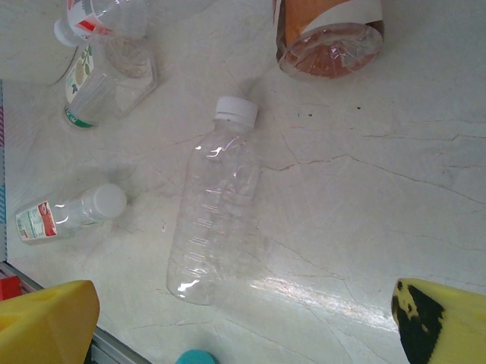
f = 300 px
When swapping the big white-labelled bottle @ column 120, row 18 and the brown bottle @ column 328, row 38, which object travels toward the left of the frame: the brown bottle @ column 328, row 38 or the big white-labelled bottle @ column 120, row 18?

the brown bottle

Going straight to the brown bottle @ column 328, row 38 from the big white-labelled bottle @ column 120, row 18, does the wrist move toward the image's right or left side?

right

